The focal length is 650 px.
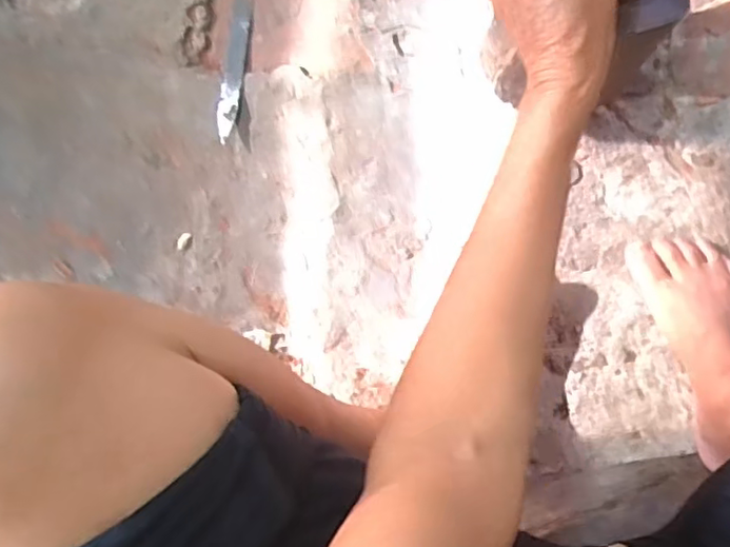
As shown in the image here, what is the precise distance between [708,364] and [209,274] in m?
0.47

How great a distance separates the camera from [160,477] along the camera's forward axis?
27.4 cm

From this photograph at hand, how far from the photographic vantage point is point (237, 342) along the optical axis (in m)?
0.36

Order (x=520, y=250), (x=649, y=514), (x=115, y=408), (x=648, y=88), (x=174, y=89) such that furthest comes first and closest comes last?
(x=174, y=89) > (x=648, y=88) > (x=649, y=514) > (x=520, y=250) > (x=115, y=408)

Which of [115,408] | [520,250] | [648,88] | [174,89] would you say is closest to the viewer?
[115,408]

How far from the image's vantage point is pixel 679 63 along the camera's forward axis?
0.56m

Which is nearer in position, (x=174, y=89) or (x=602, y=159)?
(x=602, y=159)

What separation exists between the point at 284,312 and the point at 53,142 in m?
0.28

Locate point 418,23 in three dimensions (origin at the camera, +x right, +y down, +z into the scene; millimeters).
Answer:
(50, -231, 606)

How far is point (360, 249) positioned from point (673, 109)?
315mm

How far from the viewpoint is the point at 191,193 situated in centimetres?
66.2

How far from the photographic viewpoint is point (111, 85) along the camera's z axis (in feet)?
2.16

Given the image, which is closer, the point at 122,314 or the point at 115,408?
the point at 115,408

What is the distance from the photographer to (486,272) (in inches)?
13.62

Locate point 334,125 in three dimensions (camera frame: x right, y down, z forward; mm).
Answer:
(-28, -140, 627)

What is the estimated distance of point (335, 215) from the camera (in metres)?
0.64

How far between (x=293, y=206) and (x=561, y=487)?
360 mm

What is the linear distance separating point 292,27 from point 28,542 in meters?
0.51

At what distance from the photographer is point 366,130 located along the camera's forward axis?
62.1cm

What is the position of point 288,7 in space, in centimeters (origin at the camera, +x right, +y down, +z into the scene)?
(-7.2, -25.2, 63.3)

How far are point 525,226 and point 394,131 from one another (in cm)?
29.2

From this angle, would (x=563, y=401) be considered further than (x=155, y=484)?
Yes

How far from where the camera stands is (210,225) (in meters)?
0.66
